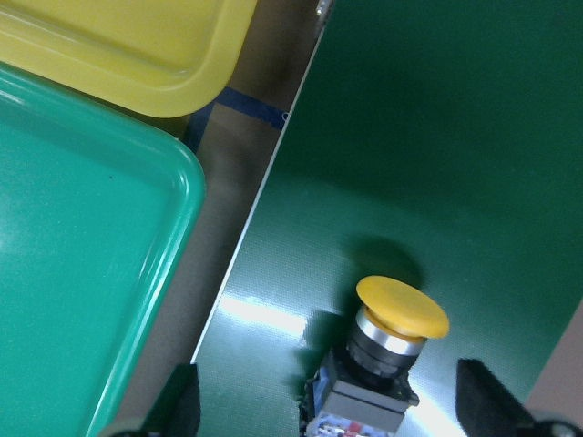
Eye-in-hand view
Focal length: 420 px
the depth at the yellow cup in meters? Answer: not visible
For this image, is the half-hidden yellow button less than 0.078 m away from the camera? Answer yes or no. Answer: no
